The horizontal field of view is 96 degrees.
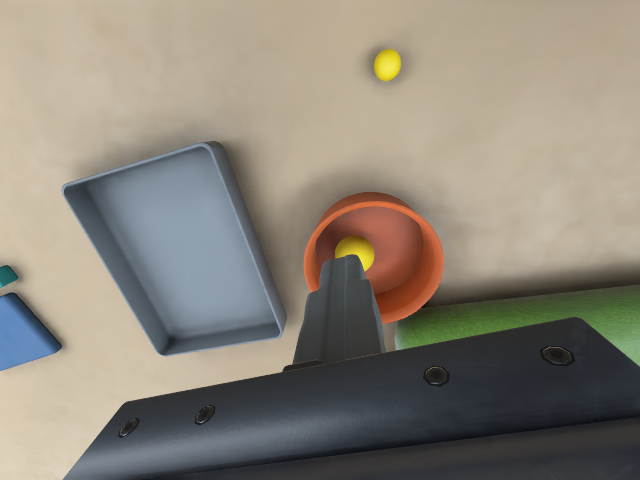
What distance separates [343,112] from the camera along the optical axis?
24.0 centimetres

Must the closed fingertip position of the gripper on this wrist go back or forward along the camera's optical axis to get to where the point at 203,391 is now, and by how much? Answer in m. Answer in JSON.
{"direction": "back", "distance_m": 0.083}

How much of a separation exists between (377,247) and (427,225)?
0.215 feet

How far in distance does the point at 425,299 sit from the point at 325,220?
111 millimetres

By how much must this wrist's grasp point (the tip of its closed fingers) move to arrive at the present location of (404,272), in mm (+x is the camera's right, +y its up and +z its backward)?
(71, -15, -133)

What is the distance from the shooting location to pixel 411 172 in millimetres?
253

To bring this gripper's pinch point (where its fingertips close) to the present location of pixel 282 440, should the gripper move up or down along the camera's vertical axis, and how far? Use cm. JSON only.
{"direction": "down", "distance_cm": 1.9}

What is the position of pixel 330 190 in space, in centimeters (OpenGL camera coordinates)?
(1.0, 4.6, -26.5)

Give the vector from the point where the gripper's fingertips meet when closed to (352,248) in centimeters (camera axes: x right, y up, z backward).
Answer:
(1.5, 1.0, -9.4)

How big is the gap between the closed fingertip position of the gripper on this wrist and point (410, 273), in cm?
15.4

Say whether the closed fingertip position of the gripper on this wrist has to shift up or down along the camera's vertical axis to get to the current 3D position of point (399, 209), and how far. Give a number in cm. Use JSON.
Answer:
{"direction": "up", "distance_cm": 4.1}

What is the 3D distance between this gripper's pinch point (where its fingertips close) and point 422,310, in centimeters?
16.3

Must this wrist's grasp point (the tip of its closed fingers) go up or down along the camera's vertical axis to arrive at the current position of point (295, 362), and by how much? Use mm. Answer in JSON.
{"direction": "down", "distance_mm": 20}

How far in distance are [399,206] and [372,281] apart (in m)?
0.101

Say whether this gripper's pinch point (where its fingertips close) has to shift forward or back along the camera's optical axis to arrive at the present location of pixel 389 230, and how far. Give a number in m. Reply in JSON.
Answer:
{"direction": "forward", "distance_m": 0.118}

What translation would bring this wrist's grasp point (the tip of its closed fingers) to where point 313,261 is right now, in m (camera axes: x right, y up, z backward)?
(-0.019, -0.002, -0.113)

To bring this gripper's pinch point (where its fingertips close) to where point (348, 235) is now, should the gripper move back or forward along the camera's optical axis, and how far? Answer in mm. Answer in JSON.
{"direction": "forward", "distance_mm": 123}

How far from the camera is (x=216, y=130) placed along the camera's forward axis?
9.98 inches

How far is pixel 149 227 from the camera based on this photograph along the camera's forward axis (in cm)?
29.2

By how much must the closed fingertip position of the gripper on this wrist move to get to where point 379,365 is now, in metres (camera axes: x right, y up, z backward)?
(-0.001, -0.009, 0.093)
